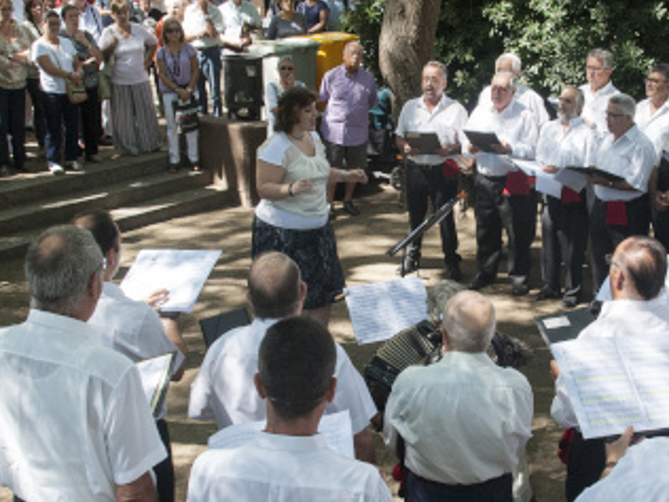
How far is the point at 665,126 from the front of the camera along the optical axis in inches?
309

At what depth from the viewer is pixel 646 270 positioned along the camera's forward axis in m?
3.89

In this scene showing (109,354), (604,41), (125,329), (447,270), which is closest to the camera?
(109,354)

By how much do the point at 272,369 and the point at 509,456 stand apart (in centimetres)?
124

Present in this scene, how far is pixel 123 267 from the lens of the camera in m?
9.30

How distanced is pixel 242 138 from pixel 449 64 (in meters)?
2.77

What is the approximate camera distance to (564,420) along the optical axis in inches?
150

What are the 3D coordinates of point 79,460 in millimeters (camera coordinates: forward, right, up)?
(3203, -802, -664)

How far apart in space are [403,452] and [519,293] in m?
5.09

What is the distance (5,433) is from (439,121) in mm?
5962

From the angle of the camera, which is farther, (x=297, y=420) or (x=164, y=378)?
(x=164, y=378)

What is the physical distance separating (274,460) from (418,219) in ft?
21.5

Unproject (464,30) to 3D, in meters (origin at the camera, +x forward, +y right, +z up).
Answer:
(11.98, 1.58, 2.66)

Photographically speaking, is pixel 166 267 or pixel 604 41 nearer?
pixel 166 267

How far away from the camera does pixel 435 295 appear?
170 inches

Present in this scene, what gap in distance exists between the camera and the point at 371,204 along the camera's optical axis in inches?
447

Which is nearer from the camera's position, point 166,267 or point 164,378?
point 164,378

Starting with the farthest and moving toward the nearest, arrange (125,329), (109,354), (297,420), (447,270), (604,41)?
1. (604,41)
2. (447,270)
3. (125,329)
4. (109,354)
5. (297,420)

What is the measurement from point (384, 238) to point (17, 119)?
4.02 meters

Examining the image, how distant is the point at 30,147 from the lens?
12194mm

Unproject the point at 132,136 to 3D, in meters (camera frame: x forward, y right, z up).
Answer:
(11.60, -2.30, 1.30)

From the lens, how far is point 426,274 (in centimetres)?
917

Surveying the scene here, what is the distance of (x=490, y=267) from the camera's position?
8.69m
